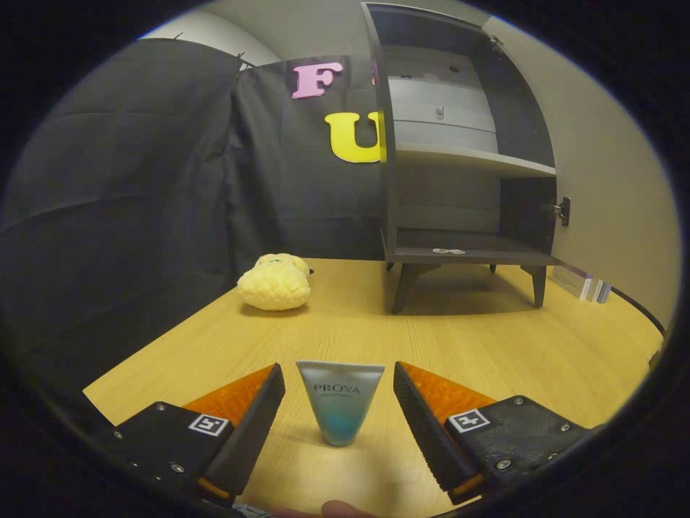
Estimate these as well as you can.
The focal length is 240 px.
| farthest of the yellow plush toy and point (322,381) | The yellow plush toy. |
| dark cabinet pixel | (461,159) |
| point (333,401) depth estimate | 120 mm. |
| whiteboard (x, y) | Not visible. |
| pixel of the wooden table | (493,344) |
| farther from lens, point (338,178) or the small pale tube | Point (338,178). |
